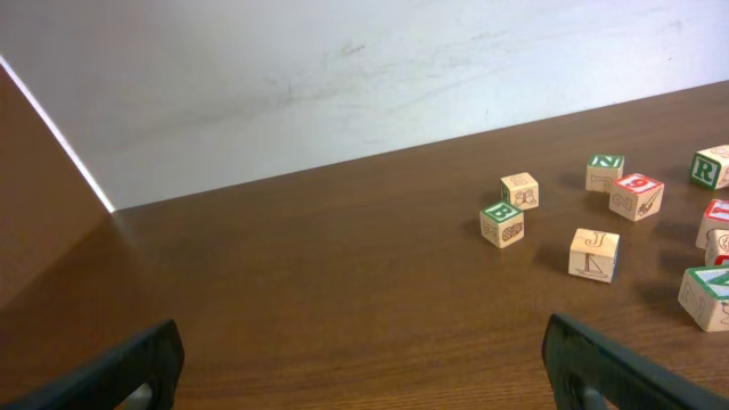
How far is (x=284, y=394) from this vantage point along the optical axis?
11.11 inches

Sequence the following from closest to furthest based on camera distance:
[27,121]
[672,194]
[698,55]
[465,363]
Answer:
[465,363] → [672,194] → [698,55] → [27,121]

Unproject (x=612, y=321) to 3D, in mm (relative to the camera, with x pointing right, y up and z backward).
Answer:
(180, -85, -269)

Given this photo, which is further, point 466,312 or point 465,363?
point 466,312

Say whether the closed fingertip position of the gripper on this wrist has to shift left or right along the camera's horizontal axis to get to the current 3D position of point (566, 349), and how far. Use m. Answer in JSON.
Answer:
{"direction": "right", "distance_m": 0.047}

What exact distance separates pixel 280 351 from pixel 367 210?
22.0cm

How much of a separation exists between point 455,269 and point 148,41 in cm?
55.5

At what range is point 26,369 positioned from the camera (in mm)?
377

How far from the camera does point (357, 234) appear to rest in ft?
1.465

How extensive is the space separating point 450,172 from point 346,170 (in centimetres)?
17.6

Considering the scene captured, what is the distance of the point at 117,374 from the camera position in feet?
0.230

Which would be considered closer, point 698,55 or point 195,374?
point 195,374

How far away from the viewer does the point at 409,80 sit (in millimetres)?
574

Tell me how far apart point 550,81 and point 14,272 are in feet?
2.770

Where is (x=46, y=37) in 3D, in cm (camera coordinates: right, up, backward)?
(-48.5, 25.5, -55.5)

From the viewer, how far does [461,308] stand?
314 mm

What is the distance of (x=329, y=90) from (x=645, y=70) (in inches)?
19.09

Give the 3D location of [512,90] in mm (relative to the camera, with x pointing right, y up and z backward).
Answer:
(229, 181, -579)

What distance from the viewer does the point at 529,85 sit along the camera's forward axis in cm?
57.4

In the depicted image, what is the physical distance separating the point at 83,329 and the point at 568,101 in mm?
731

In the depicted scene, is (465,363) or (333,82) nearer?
(465,363)

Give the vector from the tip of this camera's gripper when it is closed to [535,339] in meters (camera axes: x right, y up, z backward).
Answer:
(0.126, -0.066, -0.177)

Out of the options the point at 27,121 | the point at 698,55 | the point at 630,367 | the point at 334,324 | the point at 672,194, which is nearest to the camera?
the point at 630,367

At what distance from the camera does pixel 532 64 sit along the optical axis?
0.557 metres

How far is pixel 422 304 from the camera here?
32.7 cm

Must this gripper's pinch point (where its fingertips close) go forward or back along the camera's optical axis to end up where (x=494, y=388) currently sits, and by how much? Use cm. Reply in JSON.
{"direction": "forward", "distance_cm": 15.3}

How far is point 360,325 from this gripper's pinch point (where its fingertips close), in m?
0.240
